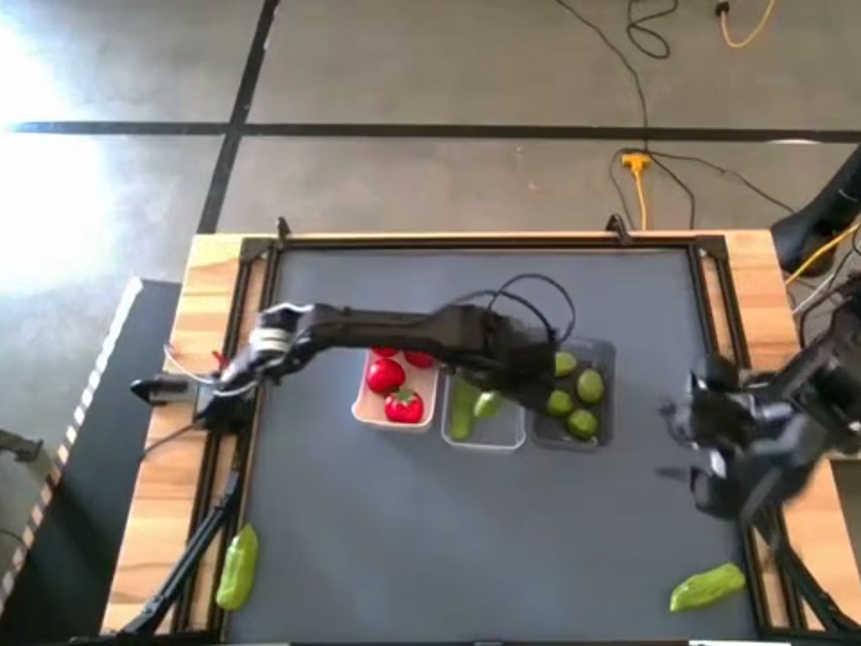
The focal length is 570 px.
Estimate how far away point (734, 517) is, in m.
0.611
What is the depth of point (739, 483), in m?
0.615
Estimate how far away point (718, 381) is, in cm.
66.4
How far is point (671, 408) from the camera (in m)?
0.713
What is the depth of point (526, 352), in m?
0.762
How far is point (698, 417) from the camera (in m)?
0.587
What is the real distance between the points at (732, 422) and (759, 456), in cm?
7.9
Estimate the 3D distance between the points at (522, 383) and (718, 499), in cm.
34.3
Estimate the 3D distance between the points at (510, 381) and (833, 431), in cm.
44.8
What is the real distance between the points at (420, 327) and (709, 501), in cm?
38.0
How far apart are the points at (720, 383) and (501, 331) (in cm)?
27.5
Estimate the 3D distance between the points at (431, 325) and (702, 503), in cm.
36.6
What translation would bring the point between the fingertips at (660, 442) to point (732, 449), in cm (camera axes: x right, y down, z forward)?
4.7, -1.2, -9.5
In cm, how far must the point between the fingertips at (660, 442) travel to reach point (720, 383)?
10.7
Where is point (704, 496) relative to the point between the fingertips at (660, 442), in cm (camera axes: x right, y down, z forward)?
0.8, 3.4, -11.3
